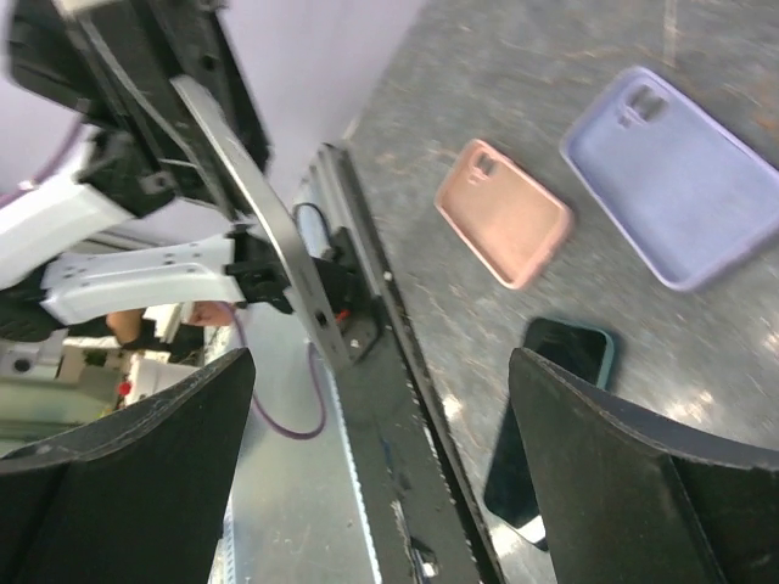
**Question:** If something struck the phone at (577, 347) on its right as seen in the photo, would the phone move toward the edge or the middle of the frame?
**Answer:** the middle

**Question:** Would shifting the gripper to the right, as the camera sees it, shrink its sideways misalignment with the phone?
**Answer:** yes

